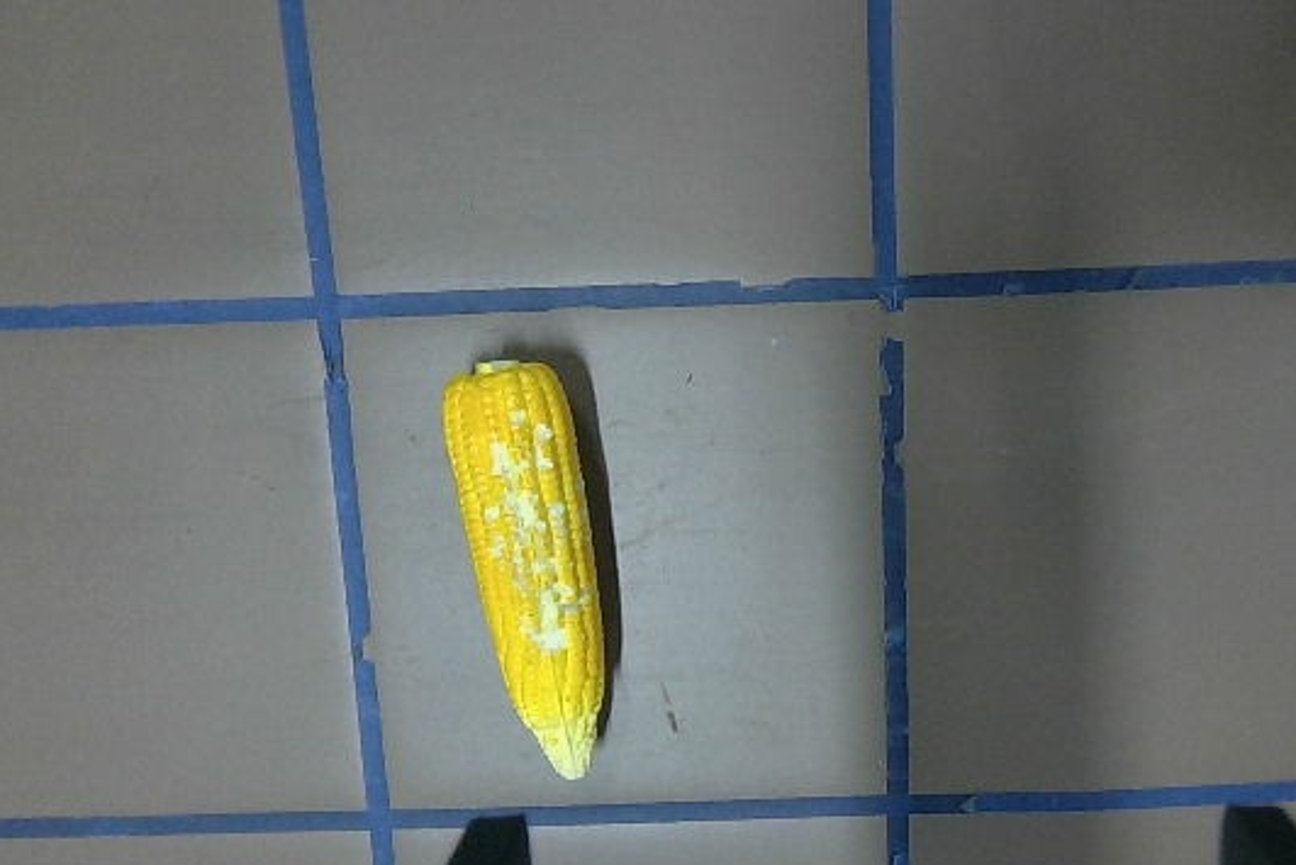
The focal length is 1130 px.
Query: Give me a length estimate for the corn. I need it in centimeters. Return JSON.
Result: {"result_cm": 18.6}
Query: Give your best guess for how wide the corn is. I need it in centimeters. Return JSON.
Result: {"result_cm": 4.8}
